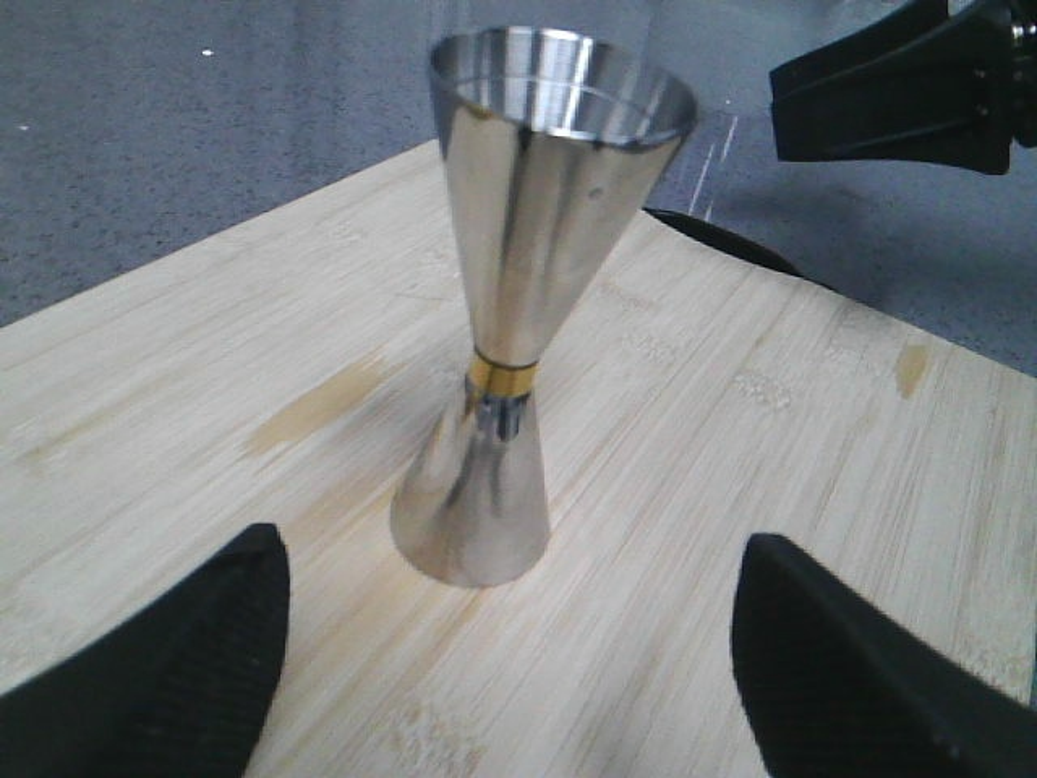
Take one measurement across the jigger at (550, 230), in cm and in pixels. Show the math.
Actual size ≈ 12.1 cm
Edge pixels: (521, 574), (567, 32)
Size in pixels = √((567 - 521)² + (574 - 32)²) = 544 px
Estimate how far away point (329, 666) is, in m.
0.17
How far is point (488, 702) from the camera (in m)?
0.17
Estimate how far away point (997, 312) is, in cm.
38.0
